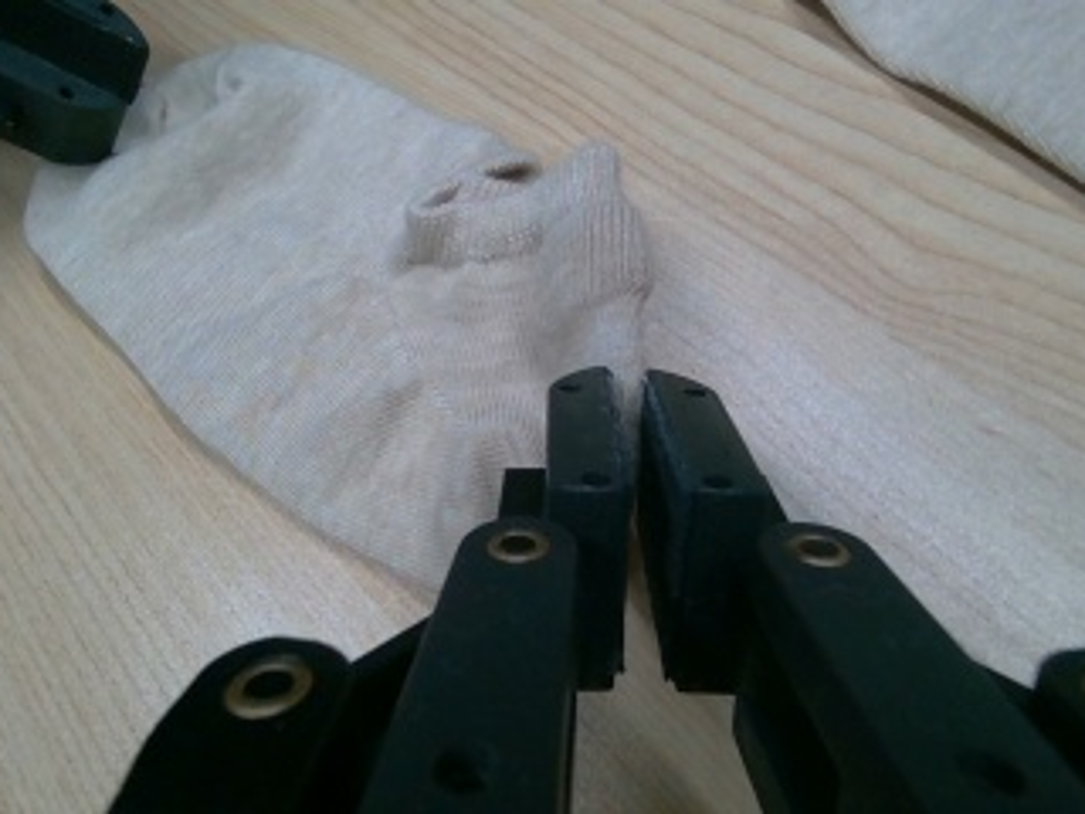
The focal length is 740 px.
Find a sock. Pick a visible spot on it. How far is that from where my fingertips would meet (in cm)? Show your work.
Where the fingertips would meet: pixel (623, 449), depth ≈ 11.2 cm
Sock: pixel (347, 279), depth ≈ 13.9 cm
Forward = object depth - fingertip depth = 13.9 - 11.2 = 2.7 cm
Right of the fingertips ≈ -5.0 cm
Down from the fingertips ≈ -3.0 cm
Total distance = √(forward² + right² + down²) = √(2.7² + (-5.0)² + (-3.0)²) = 6.4 cm
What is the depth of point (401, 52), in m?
0.18
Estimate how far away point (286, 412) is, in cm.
12.8
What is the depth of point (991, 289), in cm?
12.5
